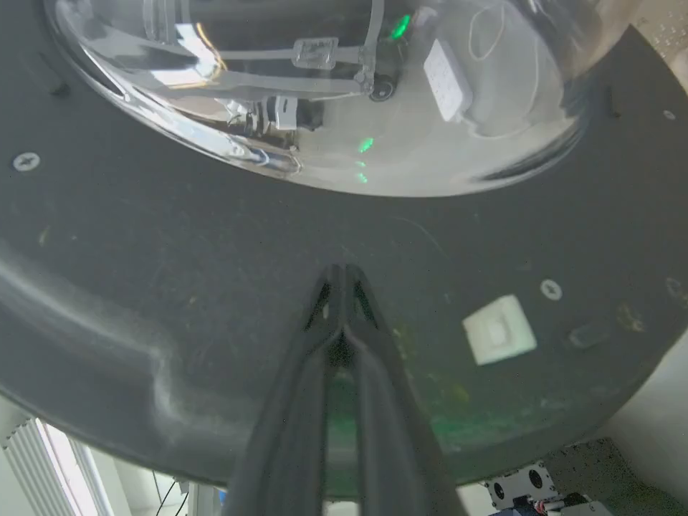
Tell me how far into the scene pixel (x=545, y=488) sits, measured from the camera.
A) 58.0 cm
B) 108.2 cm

A

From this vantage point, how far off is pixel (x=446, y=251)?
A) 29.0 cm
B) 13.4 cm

B

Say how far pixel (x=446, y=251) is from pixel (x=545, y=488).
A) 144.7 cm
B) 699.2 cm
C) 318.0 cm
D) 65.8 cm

D

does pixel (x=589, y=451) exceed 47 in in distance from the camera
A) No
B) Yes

A

